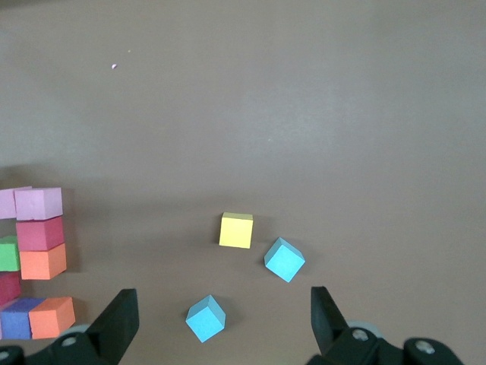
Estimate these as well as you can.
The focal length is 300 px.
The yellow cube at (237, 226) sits 60 centimeters from the camera.
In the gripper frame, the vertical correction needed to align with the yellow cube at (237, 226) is 8 centimeters down.
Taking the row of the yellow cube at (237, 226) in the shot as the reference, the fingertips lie below it.
